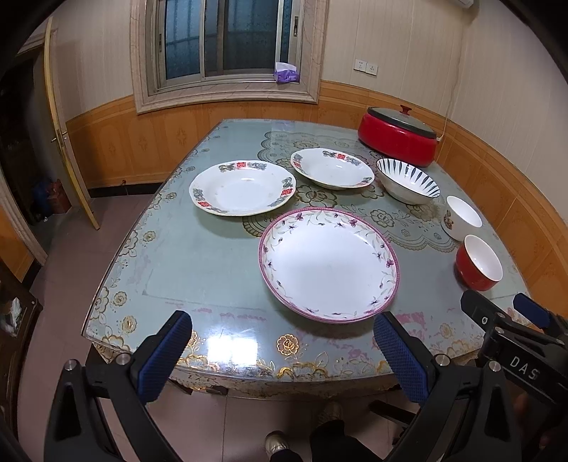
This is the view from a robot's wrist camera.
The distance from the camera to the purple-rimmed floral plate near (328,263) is 32.0 cm.
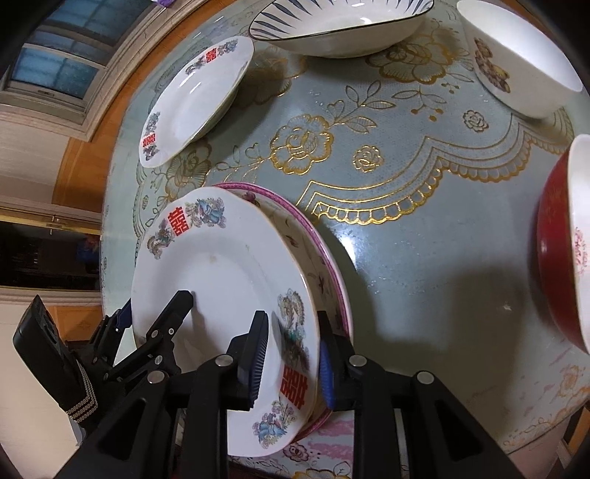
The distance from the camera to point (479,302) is 10.6 cm.
